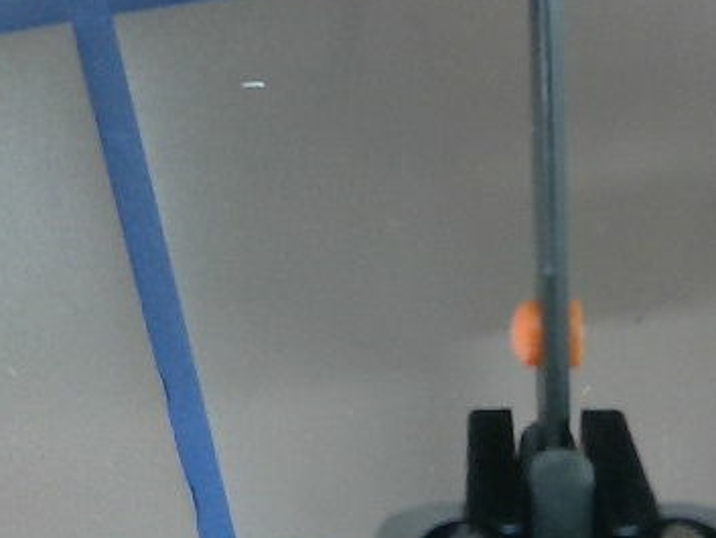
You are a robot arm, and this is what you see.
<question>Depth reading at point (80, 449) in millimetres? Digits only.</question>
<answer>258</answer>
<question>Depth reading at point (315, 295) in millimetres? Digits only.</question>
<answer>232</answer>
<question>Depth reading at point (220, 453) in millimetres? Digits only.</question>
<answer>251</answer>
